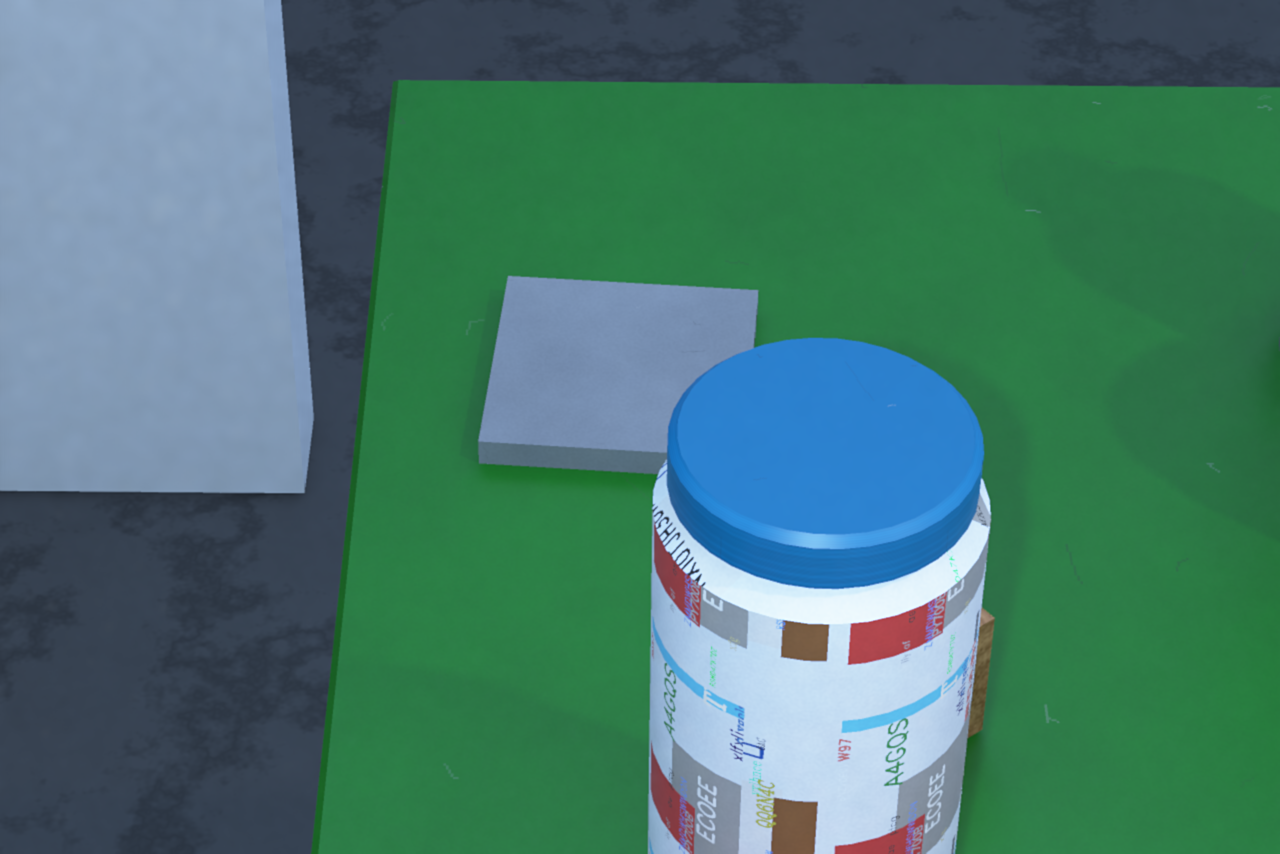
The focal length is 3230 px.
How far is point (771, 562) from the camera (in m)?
0.641
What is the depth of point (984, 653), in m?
0.785
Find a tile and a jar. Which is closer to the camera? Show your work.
Tile: pixel (602, 369), depth ~ 89.7 cm
Jar: pixel (814, 605), depth ~ 64.6 cm
Depths: 64.6 < 89.7
Answer: jar
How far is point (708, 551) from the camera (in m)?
0.651
